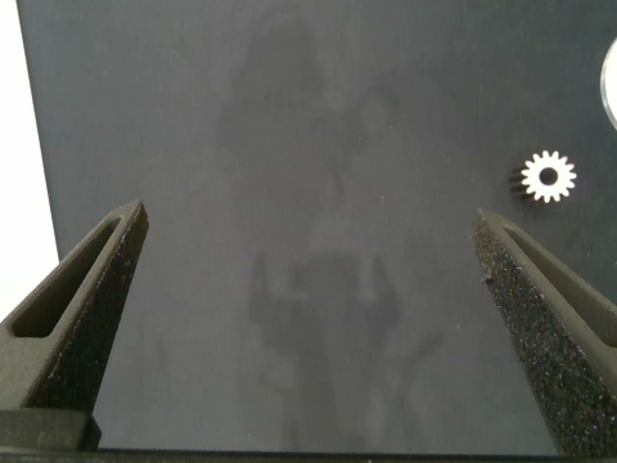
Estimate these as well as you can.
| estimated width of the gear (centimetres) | 4 |
